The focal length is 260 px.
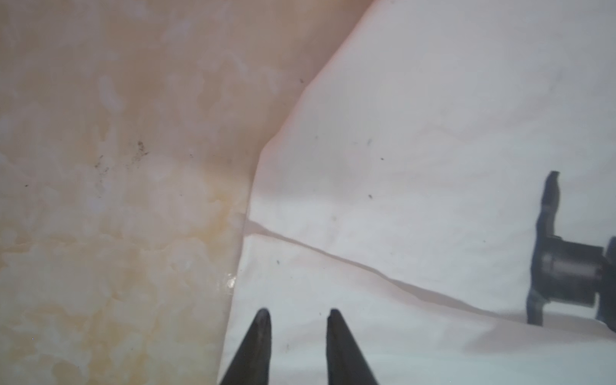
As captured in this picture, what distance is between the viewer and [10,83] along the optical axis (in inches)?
6.71

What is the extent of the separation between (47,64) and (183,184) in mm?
123

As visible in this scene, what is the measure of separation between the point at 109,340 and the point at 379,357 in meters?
0.203

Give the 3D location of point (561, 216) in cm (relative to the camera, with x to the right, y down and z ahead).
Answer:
(16.7, 1.4, 17.6)

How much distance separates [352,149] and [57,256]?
0.750ft

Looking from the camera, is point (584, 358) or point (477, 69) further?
point (584, 358)

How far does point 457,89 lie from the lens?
16.6cm

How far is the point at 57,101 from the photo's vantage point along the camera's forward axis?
172mm

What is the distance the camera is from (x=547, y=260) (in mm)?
180

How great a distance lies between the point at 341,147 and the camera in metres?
0.173

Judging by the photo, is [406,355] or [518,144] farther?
[406,355]

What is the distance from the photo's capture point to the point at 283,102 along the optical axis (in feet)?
0.557

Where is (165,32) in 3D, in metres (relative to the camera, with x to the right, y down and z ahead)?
(-0.097, -0.102, 0.165)

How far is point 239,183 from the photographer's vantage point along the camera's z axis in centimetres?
17.8

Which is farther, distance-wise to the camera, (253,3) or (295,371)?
(295,371)

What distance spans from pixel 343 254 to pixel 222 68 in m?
0.145

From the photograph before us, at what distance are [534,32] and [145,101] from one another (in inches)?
10.17

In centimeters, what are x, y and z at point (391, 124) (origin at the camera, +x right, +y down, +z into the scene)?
(5.5, -4.3, 17.0)

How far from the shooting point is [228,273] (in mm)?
186

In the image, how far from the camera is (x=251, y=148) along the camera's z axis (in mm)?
174

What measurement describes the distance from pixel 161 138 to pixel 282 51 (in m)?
0.101
